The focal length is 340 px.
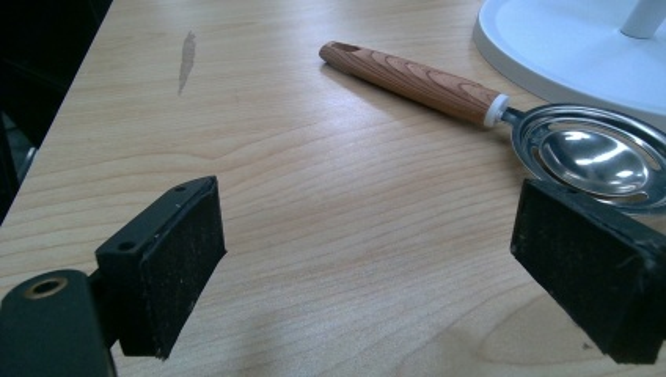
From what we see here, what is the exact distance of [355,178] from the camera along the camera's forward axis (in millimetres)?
161

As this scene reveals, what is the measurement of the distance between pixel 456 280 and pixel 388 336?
0.034m

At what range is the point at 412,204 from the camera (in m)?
0.150

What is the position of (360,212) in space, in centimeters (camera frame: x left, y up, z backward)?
(-1.2, -1.0, -14.7)

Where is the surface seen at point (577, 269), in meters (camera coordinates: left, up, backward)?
(-0.054, -0.018, -0.075)

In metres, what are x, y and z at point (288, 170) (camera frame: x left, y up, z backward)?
(0.022, 0.009, -0.165)

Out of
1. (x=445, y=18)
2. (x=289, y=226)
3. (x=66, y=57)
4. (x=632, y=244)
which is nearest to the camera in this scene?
(x=632, y=244)

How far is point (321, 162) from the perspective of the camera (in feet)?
0.552

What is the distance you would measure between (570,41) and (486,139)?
0.399 ft

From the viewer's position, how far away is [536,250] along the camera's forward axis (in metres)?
0.088

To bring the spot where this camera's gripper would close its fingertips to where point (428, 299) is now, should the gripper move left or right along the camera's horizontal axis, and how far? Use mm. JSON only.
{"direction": "right", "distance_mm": 24}

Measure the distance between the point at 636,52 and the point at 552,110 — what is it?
0.108m

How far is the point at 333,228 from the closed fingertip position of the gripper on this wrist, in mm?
31

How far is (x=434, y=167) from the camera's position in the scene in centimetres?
16.4

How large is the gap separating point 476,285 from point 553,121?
0.326 feet

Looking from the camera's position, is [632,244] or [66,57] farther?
[66,57]

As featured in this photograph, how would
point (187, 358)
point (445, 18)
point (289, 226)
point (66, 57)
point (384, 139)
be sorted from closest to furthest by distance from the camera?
point (187, 358)
point (289, 226)
point (384, 139)
point (445, 18)
point (66, 57)

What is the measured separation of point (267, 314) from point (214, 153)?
92mm

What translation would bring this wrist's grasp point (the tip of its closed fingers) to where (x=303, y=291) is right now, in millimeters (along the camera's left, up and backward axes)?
(20, -30, -11)

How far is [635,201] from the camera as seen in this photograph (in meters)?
0.136

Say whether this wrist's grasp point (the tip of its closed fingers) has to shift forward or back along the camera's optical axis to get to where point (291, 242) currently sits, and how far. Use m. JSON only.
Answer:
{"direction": "forward", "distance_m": 0.024}

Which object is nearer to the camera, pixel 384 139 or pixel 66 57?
pixel 384 139

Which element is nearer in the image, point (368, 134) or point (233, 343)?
point (233, 343)

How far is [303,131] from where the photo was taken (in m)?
0.185

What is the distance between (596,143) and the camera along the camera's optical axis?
0.157 m

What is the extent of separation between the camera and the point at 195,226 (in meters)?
0.080

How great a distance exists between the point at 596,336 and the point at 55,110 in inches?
57.70
